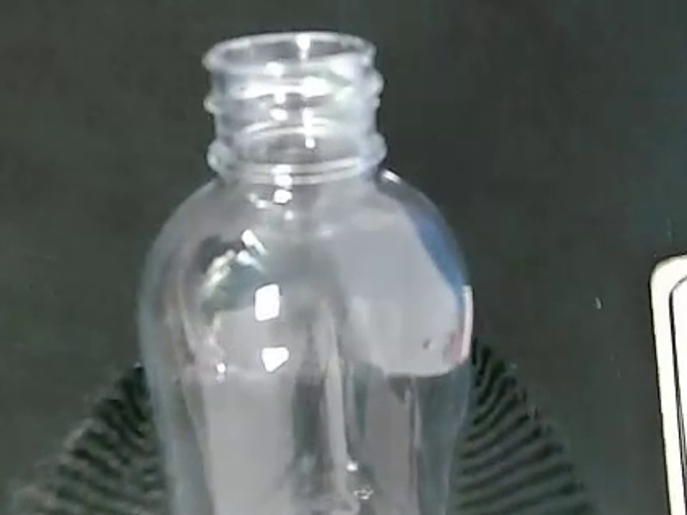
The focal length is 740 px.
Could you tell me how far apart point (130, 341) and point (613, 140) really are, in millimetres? 151 mm
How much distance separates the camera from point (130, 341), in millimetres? The depth is 195 mm.
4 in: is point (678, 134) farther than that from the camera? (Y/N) Y
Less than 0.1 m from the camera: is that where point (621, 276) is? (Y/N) N
